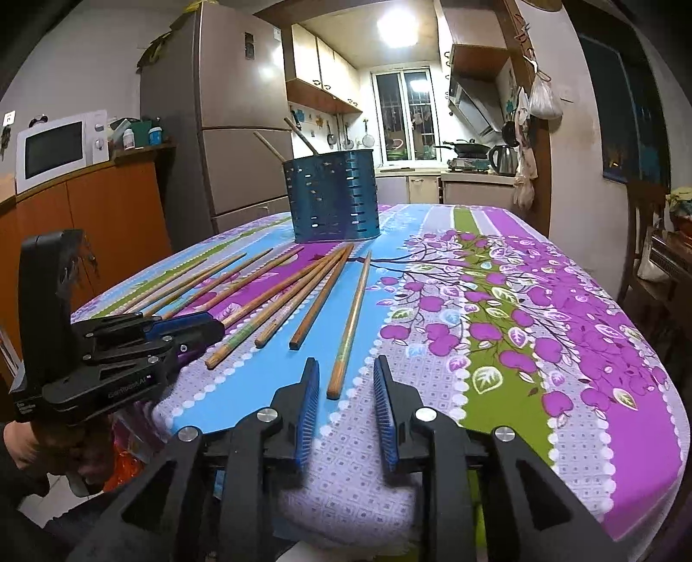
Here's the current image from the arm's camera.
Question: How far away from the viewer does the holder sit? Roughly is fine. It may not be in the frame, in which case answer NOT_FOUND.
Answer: 38 centimetres

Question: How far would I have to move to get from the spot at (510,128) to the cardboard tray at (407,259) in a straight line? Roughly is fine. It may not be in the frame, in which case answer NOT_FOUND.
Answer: NOT_FOUND

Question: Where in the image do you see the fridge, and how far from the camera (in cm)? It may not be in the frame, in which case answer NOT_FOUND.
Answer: (242,121), 88 centimetres

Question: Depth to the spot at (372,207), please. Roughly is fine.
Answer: 39 centimetres

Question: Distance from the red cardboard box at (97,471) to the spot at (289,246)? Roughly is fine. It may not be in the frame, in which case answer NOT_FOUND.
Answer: NOT_FOUND

